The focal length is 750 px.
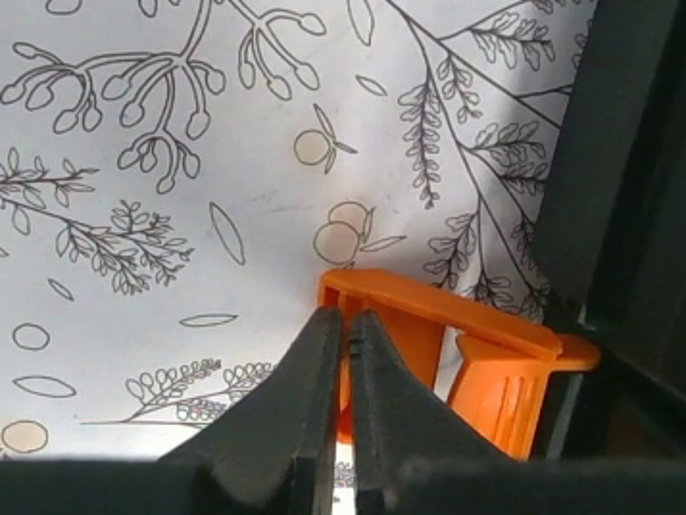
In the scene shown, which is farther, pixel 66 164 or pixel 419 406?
pixel 66 164

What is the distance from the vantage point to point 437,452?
81 mm

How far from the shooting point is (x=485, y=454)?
0.267 ft

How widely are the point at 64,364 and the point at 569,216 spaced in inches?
3.99

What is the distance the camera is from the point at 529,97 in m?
0.145

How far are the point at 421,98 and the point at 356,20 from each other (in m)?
0.020

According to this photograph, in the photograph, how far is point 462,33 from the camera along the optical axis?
0.137m

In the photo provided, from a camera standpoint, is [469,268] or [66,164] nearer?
[66,164]

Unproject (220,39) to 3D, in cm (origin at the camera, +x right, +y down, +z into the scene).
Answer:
(-2.1, -3.8, 12.8)

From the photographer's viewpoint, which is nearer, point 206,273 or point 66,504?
point 66,504

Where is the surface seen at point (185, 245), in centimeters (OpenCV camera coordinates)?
(-3.0, -0.2, 14.2)

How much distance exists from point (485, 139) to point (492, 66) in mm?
14

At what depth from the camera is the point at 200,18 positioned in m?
0.126

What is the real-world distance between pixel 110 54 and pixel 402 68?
2.03 inches

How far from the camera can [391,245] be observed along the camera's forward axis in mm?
152

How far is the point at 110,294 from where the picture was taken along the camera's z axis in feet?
0.466

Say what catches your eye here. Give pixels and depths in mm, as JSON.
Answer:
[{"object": "orange latch", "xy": [467, 343], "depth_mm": 134}]

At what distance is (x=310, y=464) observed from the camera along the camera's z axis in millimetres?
77
